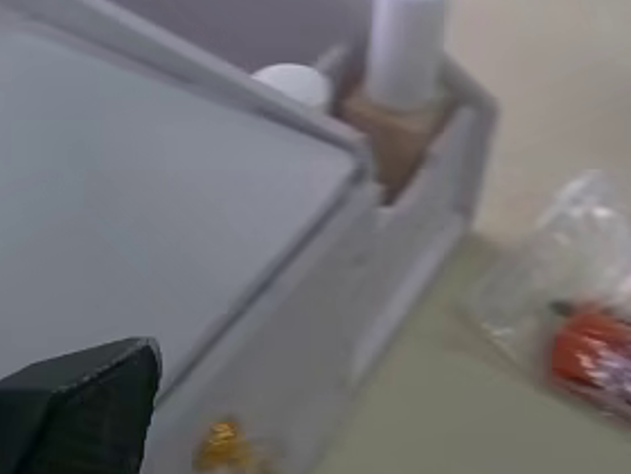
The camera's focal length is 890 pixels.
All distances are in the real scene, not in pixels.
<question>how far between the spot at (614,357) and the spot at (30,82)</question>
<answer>The distance is about 8.5 inches.</answer>
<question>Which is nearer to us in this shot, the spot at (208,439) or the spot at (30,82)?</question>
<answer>The spot at (208,439), I think.</answer>
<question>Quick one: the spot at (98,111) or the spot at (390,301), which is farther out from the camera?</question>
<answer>The spot at (390,301) lies farther out.</answer>
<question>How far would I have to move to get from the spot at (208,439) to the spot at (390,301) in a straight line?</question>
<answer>Best guess: 5.5 inches.</answer>
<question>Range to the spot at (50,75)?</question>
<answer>Roughly 9.3 inches from the viewpoint.</answer>
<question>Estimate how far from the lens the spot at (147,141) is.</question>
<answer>It's roughly 8.6 inches from the lens.</answer>
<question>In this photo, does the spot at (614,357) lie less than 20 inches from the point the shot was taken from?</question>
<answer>yes</answer>
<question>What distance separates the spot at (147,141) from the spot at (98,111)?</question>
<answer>approx 0.7 inches</answer>
